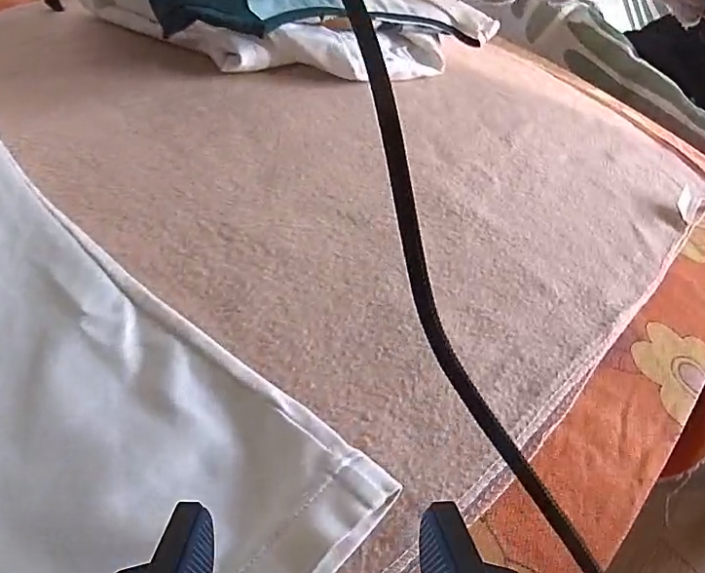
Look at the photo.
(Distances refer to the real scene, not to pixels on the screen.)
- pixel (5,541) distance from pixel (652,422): 229 mm
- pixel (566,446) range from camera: 197 mm
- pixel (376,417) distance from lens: 186 mm
